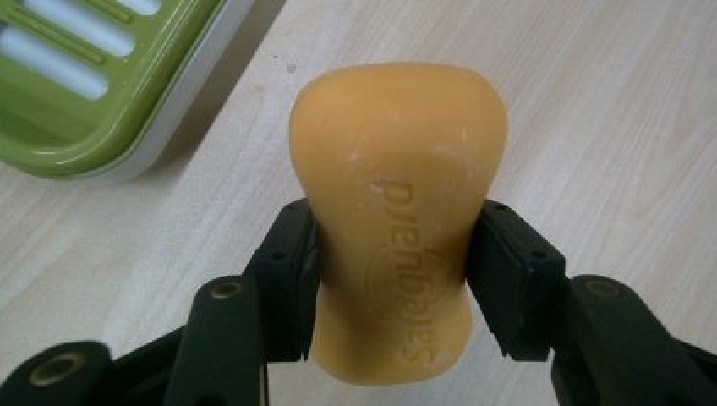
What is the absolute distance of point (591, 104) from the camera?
16.6 cm

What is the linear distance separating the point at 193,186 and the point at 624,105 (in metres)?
0.19

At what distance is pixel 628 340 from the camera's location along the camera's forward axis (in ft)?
0.18

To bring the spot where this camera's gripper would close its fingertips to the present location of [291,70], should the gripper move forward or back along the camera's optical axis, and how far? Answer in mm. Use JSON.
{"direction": "forward", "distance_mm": 30}

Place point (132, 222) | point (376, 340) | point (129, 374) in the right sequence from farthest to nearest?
point (132, 222), point (376, 340), point (129, 374)

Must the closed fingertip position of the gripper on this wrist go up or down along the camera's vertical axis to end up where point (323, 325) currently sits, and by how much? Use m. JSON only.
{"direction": "down", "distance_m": 0.025}

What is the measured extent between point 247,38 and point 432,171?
0.351ft

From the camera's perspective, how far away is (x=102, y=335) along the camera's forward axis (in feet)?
0.43

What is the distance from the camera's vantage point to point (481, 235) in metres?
0.09

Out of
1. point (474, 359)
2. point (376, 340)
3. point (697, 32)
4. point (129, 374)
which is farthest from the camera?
point (697, 32)

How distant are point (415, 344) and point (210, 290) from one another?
51mm

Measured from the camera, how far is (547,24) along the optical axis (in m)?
0.16

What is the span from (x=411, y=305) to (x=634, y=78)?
0.17 metres

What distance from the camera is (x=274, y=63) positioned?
0.14 metres

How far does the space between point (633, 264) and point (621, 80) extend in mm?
85

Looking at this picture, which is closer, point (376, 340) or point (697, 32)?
point (376, 340)

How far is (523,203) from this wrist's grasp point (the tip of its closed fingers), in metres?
0.08

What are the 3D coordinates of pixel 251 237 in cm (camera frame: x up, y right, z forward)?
(-1.3, -4.1, 14.0)

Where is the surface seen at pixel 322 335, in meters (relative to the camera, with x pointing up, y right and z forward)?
(-0.035, -0.010, 0.097)

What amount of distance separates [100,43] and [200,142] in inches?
1.85

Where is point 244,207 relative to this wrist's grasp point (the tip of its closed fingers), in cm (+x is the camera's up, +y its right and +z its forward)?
(0.6, -5.3, 2.6)

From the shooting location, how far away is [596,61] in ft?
0.55

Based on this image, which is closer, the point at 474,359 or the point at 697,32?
the point at 474,359

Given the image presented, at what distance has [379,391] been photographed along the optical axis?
0.15m

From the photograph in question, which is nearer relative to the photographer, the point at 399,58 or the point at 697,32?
the point at 399,58

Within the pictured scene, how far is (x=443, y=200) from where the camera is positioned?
0.07 meters

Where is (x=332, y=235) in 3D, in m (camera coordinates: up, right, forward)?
(-0.007, -0.006, 0.083)
